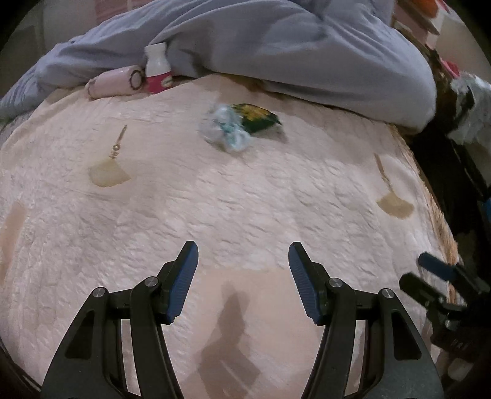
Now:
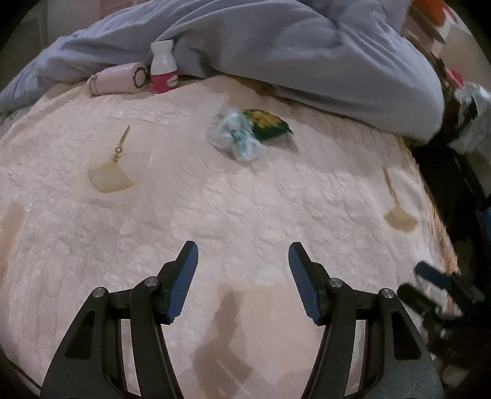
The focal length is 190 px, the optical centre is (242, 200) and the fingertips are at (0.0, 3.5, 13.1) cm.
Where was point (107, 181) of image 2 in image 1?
[105, 177]
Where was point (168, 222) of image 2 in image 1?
[161, 211]
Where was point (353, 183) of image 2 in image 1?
[344, 170]
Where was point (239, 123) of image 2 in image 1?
[228, 117]
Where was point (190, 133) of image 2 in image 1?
[183, 129]
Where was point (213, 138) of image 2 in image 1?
[204, 132]
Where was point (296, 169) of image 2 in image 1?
[286, 158]
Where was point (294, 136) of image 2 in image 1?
[284, 127]
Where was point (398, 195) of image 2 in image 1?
[391, 182]
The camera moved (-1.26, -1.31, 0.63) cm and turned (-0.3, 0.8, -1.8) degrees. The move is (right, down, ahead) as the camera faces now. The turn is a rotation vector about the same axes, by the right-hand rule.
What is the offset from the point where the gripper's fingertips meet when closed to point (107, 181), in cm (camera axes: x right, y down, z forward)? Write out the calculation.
Match in image 1: (105, 177)
Lens distortion: too large to triangulate
Depth by eye ≈ 17.7 cm
Right of the camera ≈ -15.6 cm
Down from the camera ≈ -2.1 cm
Offset = (right, down, depth) − fingertips = (-15.6, -2.1, 17.7) − (0.0, 3.5, 13.1) = (-15.6, -5.6, 4.6) cm
Between the fingers? no
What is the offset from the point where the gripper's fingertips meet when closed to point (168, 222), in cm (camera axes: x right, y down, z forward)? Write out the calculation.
Match in image 1: (161, 211)
Lens distortion: small
Corrected for the turn = (161, 211) rotated by (0.3, -0.8, 1.8) degrees = (158, 207)
Disparity in y = 207 − 222 = -15 px
Pixels from centre = 207 − 200 = 7 px
Depth = (focal length × move down − pixels from centre × move ahead) / disparity = (190 × (-1.31) − 7 × 0.63) / (-15) = (-248.9 − 4.41) / (-15) = -253.31 / (-15) = 16.9 cm
Right of the camera ≈ -7.1 cm
Down from the camera ≈ 2.1 cm
Offset = (right, down, depth) − fingertips = (-7.1, 2.1, 16.9) − (0.0, 3.5, 13.1) = (-7.1, -1.4, 3.8) cm
Between the fingers? no
